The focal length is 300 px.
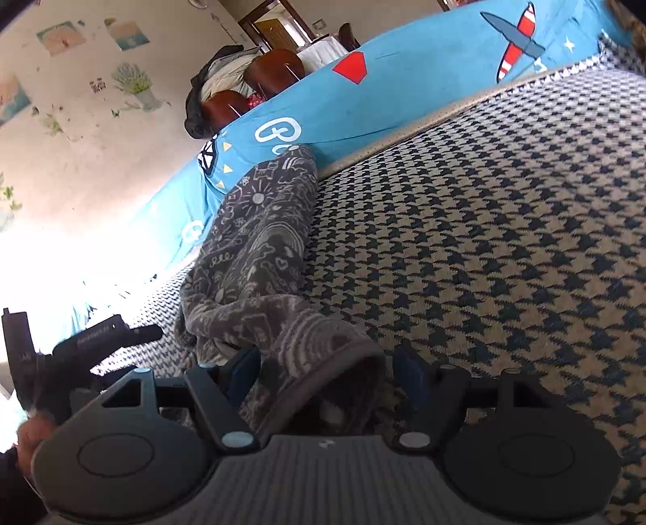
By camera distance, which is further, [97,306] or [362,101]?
[97,306]

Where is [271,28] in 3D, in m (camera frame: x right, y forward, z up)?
(-0.752, 3.057, 3.534)

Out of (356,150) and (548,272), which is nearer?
(548,272)

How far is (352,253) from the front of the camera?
30.3 centimetres

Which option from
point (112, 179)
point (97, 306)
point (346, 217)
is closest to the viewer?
point (346, 217)

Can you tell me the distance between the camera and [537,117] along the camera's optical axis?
0.259 meters

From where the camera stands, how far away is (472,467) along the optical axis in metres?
0.044

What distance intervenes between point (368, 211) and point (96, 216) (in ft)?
4.720

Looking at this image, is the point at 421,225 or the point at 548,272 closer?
the point at 548,272

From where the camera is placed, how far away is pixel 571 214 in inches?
6.49

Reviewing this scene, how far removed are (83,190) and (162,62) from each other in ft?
4.065

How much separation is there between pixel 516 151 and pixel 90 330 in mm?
444

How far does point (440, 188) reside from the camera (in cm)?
29.0

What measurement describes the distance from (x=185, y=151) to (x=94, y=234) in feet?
2.755

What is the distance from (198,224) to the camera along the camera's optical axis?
1.993ft

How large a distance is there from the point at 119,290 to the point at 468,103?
100.3cm

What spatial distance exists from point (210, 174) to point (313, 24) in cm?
399.6

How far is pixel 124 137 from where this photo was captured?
129.1cm

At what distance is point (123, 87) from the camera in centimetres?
127.4

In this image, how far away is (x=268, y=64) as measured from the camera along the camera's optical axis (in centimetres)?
137.4

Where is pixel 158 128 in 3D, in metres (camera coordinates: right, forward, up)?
(-1.042, 1.496, 0.953)

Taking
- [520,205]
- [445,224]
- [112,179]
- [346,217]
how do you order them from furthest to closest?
[112,179]
[346,217]
[445,224]
[520,205]

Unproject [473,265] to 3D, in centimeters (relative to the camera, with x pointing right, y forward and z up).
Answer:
(11.0, 20.4, 1.2)
